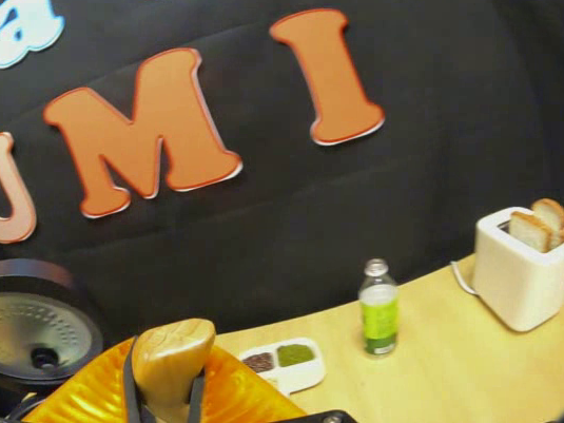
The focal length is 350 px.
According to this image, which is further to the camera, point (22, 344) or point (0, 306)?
point (22, 344)

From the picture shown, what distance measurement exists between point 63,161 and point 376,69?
745mm

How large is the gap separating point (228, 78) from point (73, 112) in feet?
1.15

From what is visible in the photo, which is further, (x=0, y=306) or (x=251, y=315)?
(x=251, y=315)

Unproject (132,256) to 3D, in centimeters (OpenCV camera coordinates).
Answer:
(-34.0, 12.5, 72.1)

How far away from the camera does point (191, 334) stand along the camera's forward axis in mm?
111

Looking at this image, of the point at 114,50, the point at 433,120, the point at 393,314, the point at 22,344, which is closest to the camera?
the point at 22,344

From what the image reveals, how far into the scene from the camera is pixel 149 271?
736 millimetres

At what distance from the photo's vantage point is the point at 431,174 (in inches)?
29.38

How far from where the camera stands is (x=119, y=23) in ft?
1.84

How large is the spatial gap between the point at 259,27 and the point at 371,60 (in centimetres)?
25.4

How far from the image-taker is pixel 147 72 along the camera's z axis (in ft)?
1.96

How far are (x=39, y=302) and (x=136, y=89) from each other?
1.703ft

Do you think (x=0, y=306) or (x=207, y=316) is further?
(x=207, y=316)

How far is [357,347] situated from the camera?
602mm

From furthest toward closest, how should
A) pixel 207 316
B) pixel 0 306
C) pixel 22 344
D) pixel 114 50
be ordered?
1. pixel 207 316
2. pixel 114 50
3. pixel 22 344
4. pixel 0 306

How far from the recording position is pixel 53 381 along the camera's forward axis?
0.34 m

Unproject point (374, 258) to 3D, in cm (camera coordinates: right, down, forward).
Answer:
(23.0, 12.7, 78.8)

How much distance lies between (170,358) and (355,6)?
2.604 ft

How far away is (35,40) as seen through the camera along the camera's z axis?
533mm

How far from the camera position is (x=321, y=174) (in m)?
0.71

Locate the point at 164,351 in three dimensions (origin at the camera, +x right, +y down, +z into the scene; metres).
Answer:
(-0.035, 0.055, 0.100)

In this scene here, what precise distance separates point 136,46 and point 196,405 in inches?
28.63
